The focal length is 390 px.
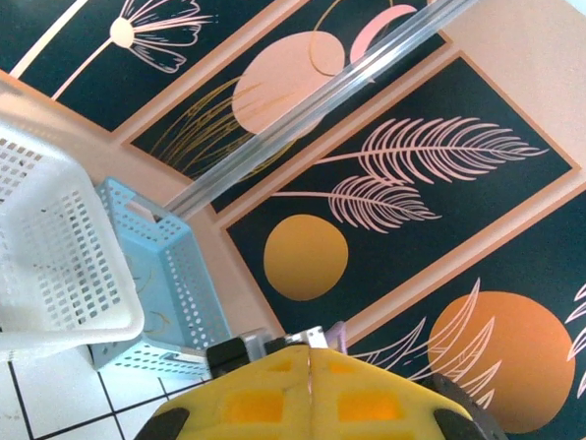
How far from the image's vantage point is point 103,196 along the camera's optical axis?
0.581 metres

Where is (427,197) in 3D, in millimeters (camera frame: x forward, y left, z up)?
(747, -259, 44)

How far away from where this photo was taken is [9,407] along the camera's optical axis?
1.155ft

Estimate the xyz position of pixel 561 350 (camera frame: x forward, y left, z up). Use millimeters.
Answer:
(626, -444, -216)

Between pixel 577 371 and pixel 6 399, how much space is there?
77.4 cm

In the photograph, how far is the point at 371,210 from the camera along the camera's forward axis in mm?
776

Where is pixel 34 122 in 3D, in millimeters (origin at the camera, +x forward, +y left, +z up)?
(547, 362, 136)

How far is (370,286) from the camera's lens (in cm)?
74.6

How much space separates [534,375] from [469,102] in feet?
1.667

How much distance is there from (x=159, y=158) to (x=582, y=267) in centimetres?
77.7

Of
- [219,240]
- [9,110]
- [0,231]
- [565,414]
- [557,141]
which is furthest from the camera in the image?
[219,240]

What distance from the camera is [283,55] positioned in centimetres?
69.7

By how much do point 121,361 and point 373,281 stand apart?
1.513ft

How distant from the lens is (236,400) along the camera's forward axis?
71mm

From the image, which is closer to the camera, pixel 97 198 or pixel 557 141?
pixel 97 198

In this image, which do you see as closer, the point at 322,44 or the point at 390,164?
the point at 322,44

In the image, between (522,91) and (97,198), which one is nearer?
(97,198)

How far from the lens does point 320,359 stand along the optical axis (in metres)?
0.083

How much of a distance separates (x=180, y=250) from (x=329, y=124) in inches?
16.02

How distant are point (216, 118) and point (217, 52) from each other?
0.480 feet

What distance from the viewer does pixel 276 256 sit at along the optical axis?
2.685 feet

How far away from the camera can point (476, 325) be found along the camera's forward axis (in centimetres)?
67.4

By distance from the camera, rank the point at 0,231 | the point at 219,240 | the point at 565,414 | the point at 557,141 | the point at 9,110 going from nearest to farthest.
the point at 0,231, the point at 9,110, the point at 565,414, the point at 557,141, the point at 219,240
